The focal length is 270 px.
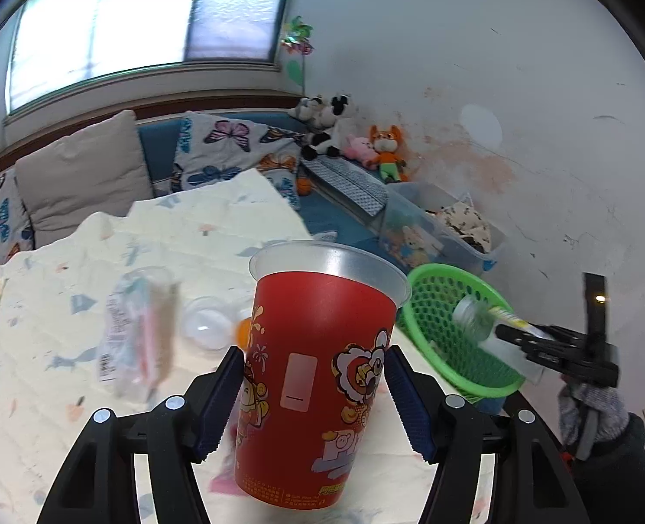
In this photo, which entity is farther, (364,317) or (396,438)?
(396,438)

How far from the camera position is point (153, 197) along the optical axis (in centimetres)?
95.8

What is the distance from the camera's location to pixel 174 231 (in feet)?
1.304

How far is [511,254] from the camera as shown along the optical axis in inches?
32.87

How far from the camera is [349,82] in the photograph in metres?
1.201

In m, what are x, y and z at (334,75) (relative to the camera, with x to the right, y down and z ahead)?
(0.077, -1.078, 1.260)

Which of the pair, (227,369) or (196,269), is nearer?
(227,369)

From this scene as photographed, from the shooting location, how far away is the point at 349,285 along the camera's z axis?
3.82 inches

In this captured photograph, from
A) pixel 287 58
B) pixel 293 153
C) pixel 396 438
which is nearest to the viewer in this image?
pixel 396 438

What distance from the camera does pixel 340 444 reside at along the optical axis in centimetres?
8.4

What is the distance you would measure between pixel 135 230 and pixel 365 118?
1.208 meters

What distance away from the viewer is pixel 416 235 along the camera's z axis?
0.867 meters

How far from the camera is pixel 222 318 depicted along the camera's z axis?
289 mm

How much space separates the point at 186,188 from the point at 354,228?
72.6 cm

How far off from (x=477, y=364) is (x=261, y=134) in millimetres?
1182

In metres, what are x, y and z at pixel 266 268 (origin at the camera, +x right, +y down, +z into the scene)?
(-0.023, 0.002, 0.107)

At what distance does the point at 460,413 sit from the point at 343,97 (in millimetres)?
1360

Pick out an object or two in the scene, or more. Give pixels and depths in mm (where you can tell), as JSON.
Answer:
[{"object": "basket", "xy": [439, 308], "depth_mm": 515}, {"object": "cream tablecloth", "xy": [183, 231], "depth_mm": 402}, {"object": "orange ball", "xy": [243, 334]}, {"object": "bottle", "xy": [480, 319], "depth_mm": 292}, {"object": "red printed plastic cup", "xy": [313, 378], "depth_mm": 87}, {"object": "clear wrapper", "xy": [136, 330]}]
